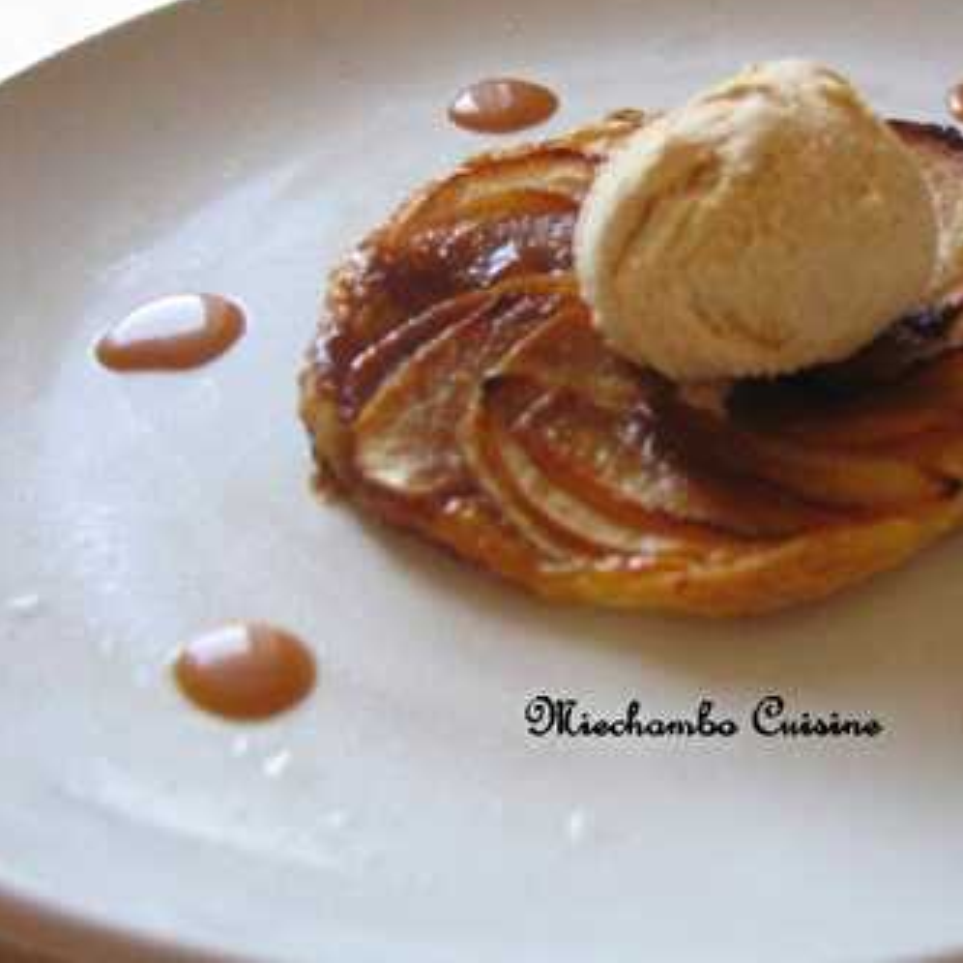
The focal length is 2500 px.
Q: At what distance from the camera does the scoop of ice cream at x=755, y=230 appear, in centimeters? Leave out the unit.
A: 35.9
Q: At what distance from the camera does the sliced apple at x=654, y=474 appear, in centimeters? Leave out the unit.
A: 36.3
Q: At what distance from the camera does the caramelized apple slice at x=714, y=436 appear, in centimeters? Leave out the unit.
A: 36.6
Q: At what distance from the camera does the dessert appear, in centimeters? Leave out the unit.
A: 36.5
